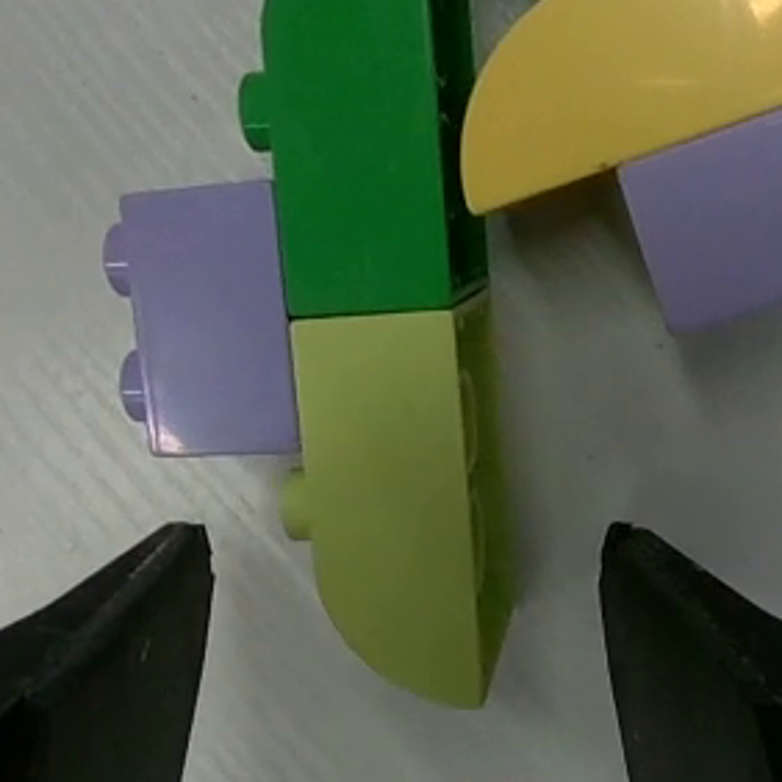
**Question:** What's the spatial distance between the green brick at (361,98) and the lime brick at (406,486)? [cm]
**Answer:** 4.3 cm

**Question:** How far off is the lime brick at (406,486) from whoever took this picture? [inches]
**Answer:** 4.9 in

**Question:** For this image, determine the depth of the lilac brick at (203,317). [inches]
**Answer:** 4.9 in

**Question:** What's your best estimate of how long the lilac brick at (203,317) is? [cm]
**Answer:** 3.0 cm

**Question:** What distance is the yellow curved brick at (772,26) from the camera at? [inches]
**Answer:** 4.2 in

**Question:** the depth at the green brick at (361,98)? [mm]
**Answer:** 117 mm

